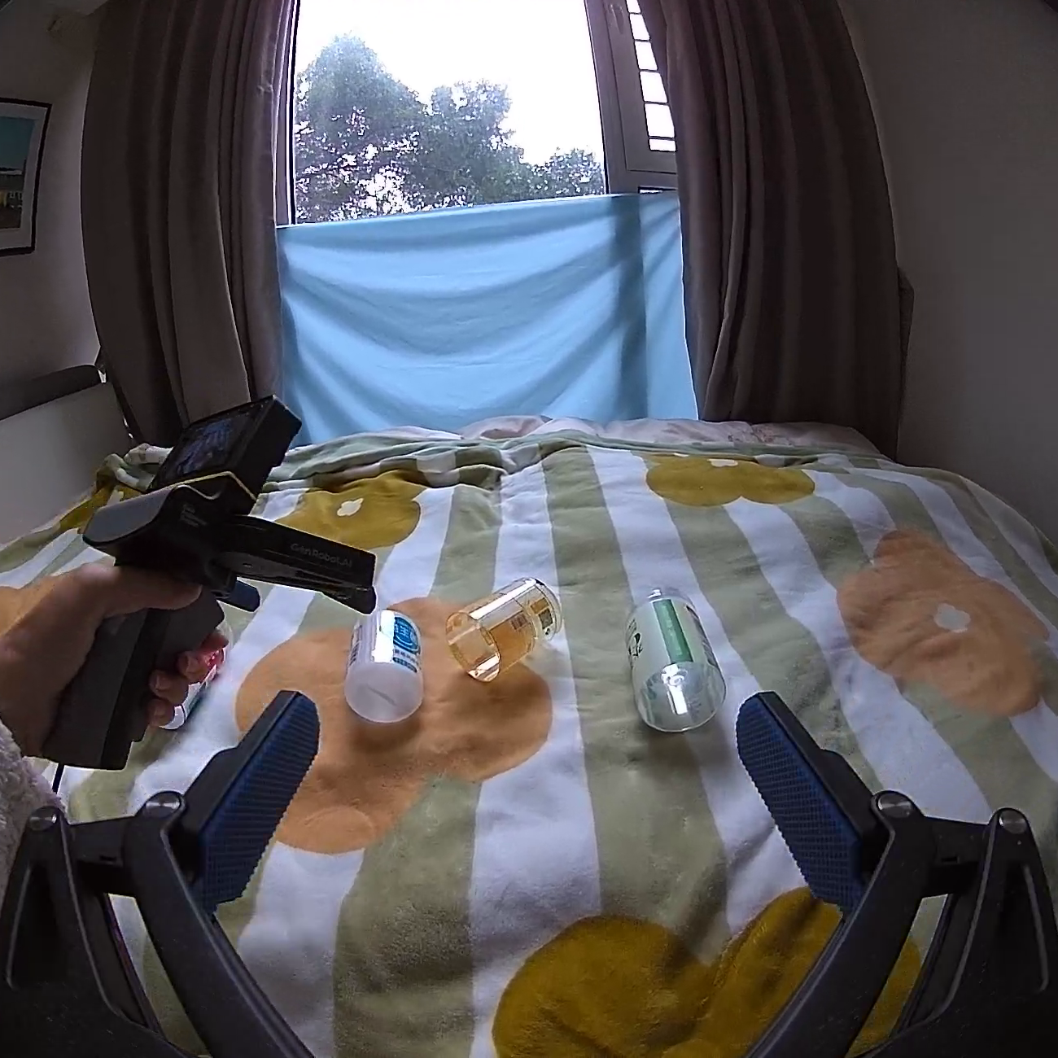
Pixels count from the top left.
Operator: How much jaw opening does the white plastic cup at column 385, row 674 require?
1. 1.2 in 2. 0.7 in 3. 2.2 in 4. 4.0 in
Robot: 3. 2.2 in
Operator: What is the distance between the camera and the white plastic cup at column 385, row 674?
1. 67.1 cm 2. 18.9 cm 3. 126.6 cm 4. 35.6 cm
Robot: 4. 35.6 cm
